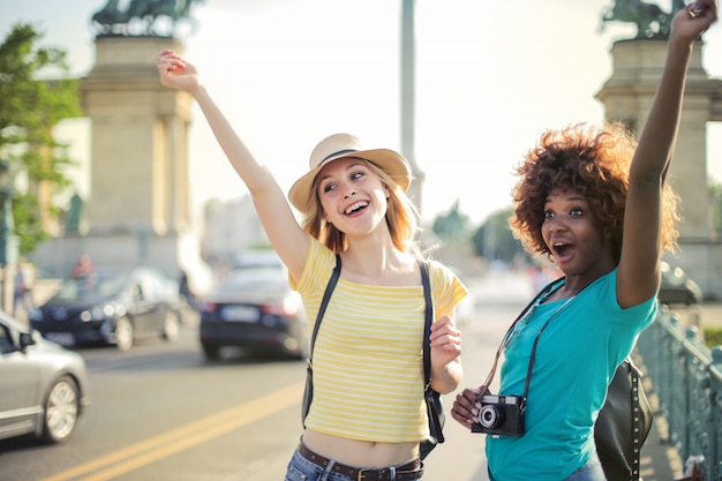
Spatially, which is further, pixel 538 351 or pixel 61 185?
pixel 61 185

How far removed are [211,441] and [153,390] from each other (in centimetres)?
302

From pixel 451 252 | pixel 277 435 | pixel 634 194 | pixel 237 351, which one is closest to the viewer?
pixel 634 194

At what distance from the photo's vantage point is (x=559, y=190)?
7.70 ft

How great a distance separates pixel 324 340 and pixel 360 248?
1.11 ft

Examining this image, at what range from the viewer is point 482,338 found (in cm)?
1681

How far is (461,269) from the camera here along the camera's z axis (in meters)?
61.8

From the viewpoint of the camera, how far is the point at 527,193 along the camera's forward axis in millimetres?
2512

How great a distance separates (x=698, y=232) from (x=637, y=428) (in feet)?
72.4

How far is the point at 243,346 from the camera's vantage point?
1259 centimetres

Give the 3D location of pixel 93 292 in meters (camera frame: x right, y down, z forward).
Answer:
(-4.67, 0.91, 15.30)

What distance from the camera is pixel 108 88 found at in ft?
108

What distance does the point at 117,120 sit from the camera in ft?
110

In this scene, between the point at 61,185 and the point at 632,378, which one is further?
the point at 61,185

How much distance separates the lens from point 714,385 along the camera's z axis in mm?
4207

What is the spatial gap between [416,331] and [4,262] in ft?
63.6

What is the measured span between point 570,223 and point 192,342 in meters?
14.8

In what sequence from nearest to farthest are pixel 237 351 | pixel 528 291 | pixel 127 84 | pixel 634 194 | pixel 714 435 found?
pixel 634 194 → pixel 714 435 → pixel 237 351 → pixel 127 84 → pixel 528 291

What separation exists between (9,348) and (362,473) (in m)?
5.12

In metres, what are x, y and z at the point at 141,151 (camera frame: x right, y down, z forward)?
(-8.40, -3.40, 33.50)

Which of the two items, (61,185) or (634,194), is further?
(61,185)

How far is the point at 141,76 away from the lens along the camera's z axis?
3303 cm

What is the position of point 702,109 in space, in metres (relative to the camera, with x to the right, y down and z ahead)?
(4.12, -1.58, 10.54)
